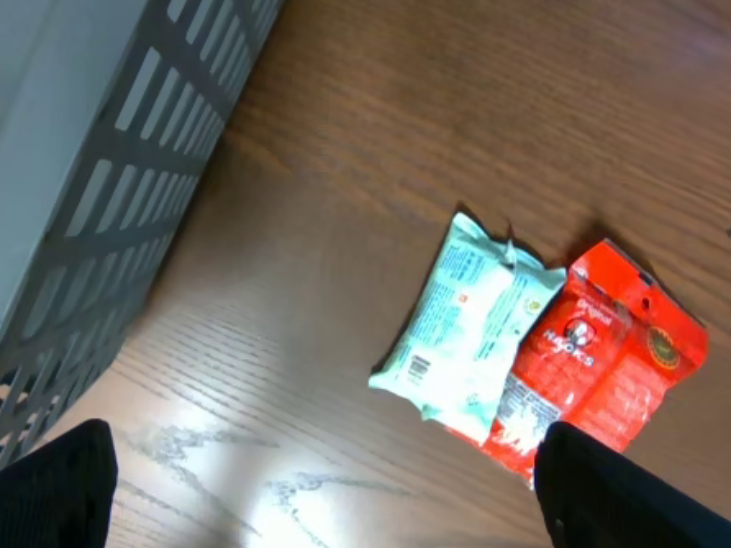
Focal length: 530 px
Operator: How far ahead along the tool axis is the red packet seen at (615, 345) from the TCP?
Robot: Approximately 207 millimetres
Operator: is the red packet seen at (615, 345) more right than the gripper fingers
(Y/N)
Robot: Y
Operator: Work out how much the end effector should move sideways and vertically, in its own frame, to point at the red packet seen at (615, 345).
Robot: Right 186 millimetres, down 122 millimetres
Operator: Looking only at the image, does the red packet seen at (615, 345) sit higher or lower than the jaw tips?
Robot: Higher
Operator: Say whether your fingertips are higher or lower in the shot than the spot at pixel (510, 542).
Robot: Higher
